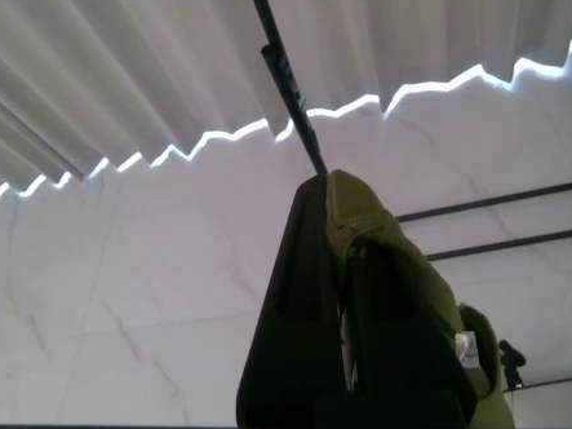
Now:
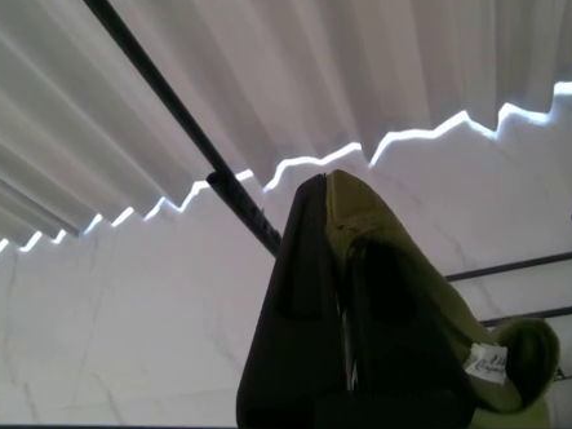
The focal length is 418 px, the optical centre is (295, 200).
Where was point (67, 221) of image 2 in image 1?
[73, 163]
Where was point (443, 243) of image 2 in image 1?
[457, 180]
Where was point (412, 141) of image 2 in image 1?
[426, 94]
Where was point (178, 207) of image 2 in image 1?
[187, 155]
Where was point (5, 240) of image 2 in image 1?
[6, 184]
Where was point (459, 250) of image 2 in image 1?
[472, 183]
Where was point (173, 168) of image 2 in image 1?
[184, 115]
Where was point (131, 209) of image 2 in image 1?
[138, 155]
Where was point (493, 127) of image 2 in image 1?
[508, 79]
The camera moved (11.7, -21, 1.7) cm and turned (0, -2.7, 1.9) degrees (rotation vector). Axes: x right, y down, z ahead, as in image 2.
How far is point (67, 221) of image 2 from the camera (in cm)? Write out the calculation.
In image 1: (73, 163)
Lens distortion: small
With the camera's turn undone = (73, 163) rotated by (0, 2.7, -1.9) degrees = (97, 171)
Shift in y = 171 − 221 = -50 px
Pixels from centre = 171 − 200 = -29 px
Depth = (focal length × move down − pixels from centre × move ahead) / shift = (418 × (-21) − (-29) × 1.7) / (-50) = (-8778 − (-49.3)) / (-50) = -8728.7 / (-50) = 174.6 cm
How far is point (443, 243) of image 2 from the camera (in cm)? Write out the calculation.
In image 1: (457, 180)
Lens distortion: small
With the camera's turn undone = (457, 180) rotated by (0, 2.7, -1.9) degrees = (479, 174)
Shift in y = 174 − 243 = -69 px
Pixels from centre = 174 − 200 = -26 px
Depth = (focal length × move down − pixels from centre × move ahead) / shift = (418 × (-21) − (-26) × 1.7) / (-69) = (-8778 − (-44.2)) / (-69) = -8733.8 / (-69) = 126.6 cm
